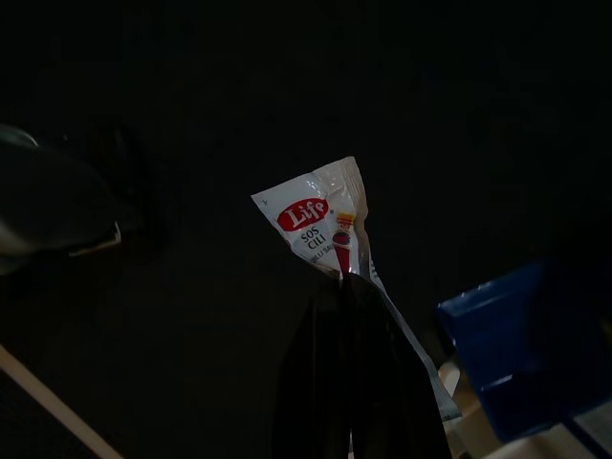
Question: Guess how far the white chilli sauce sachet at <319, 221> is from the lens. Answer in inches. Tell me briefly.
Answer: Roughly 4.6 in.

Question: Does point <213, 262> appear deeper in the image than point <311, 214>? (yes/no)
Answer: yes

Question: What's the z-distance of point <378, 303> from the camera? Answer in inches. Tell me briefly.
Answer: Close to 3.5 in.

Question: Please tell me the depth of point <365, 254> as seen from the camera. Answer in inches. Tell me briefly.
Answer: 4.5 in, roughly.

